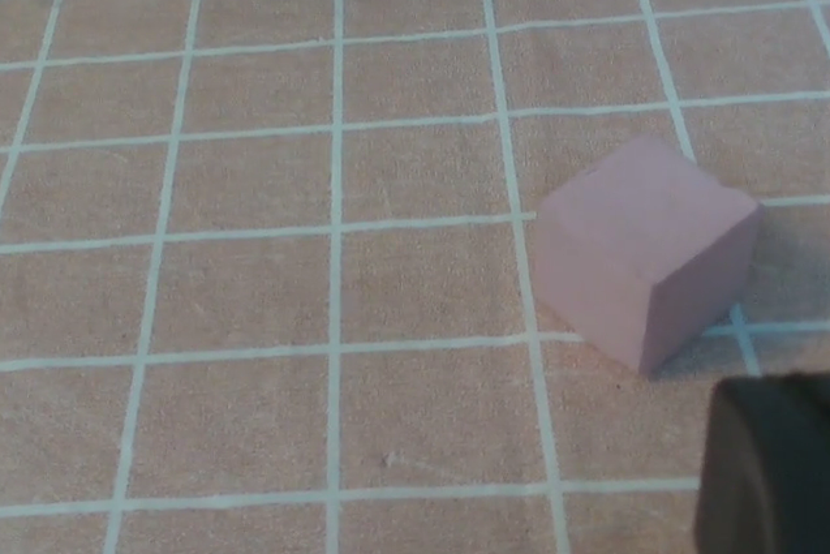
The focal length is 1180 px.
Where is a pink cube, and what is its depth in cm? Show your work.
Pixel: (641, 233)
Edge pixels: (554, 192), (727, 308)
Size in pixels = √((727 - 554)² + (308 - 192)²) = 208 px
Physical size ≈ 4.8 cm
Depth = focal length × physical size / size in pixels = 1180 × 4.8 / 208 = 27.2 cm
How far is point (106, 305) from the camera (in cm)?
30.3
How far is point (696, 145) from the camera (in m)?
0.320
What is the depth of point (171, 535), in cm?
25.5
